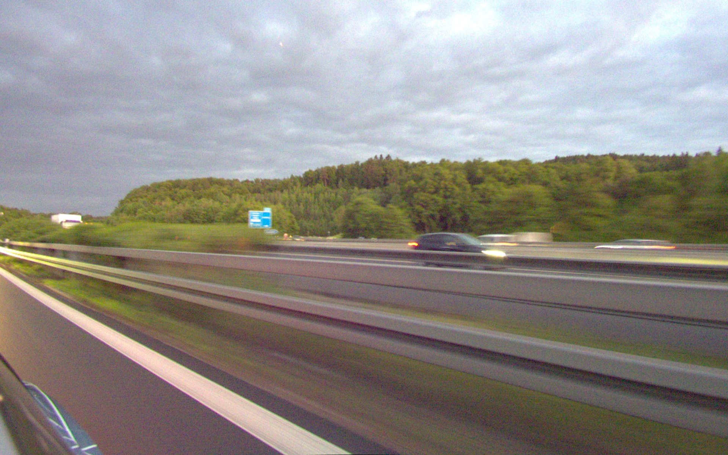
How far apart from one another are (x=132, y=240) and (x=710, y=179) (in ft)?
336

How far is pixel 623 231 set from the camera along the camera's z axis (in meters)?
44.3

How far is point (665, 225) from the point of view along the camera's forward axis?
4284 centimetres

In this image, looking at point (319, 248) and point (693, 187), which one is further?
point (693, 187)

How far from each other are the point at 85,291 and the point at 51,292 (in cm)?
109

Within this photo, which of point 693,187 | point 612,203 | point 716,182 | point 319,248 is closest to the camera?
point 319,248

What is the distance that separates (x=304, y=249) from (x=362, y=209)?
67313 mm

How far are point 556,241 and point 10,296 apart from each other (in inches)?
1611

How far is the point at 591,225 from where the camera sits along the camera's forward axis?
46.6m

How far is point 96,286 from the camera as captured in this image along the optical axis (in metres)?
10.2

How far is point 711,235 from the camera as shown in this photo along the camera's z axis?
3991 cm

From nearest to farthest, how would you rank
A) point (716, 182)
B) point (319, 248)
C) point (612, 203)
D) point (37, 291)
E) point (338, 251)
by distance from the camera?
point (338, 251) → point (319, 248) → point (37, 291) → point (612, 203) → point (716, 182)

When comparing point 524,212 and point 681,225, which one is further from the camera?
point 524,212

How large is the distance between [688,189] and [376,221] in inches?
2611

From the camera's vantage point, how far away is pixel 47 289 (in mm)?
10486

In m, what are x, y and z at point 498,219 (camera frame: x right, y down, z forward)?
(20.94, -1.03, 56.60)

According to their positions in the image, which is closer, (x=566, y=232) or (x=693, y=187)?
(x=566, y=232)

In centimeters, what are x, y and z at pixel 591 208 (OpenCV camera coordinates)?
(2910, -219, 4715)

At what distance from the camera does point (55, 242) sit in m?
14.3

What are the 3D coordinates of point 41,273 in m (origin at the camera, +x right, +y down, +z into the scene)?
(-12.43, 1.82, 14.84)

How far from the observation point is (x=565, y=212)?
53.0m

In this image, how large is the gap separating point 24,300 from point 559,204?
189 feet

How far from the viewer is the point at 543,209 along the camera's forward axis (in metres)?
51.5
